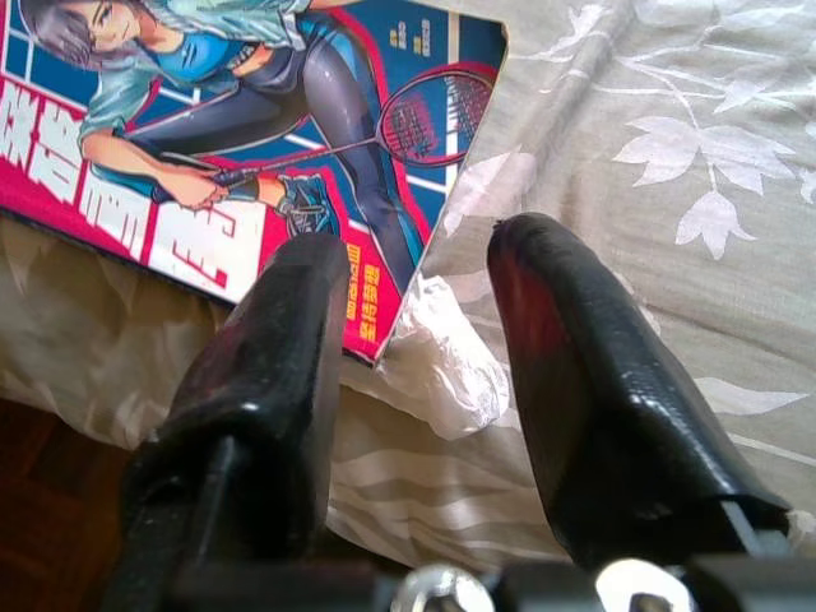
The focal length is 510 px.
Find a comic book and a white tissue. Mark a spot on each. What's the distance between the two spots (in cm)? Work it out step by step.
Comic book: pixel (182, 134), depth ≈ 19.9 cm
White tissue: pixel (437, 375), depth ≈ 19.3 cm
Gap across the image ≈ 13.7 cm
Depth gap = 19.9 - 19.3 = 0.6 cm
Distance = sqrt(gap across the image^2 + depth gap^2) = sqrt(13.7^2 + 0.6^2) = 13.7 cm
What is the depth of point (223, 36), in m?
0.210
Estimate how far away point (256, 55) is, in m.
0.208
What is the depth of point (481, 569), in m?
0.211
